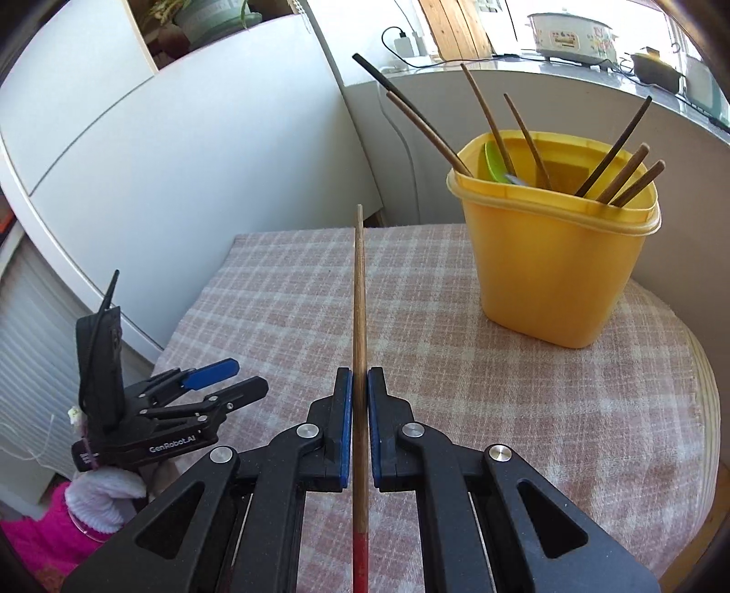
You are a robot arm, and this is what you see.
Estimate how far from the lens the yellow tub at 556,255 is. Measure in mm. -> 131
Which has more distance from the camera: the single wooden chopstick at 360,310 or the pink-and-cream checked cloth at 502,392? -> pink-and-cream checked cloth
Pixel 211,424 is it farther from camera than pixel 403,142? -> nope
Find the depth of pixel 295,86. Measure in mm. -> 408
Determine whether pixel 390,488 is positioned at a distance of less than 49 millimeters from the camera. -> nope
Estimate the distance between the camera and pixel 140,176. Measure in mm. -> 332
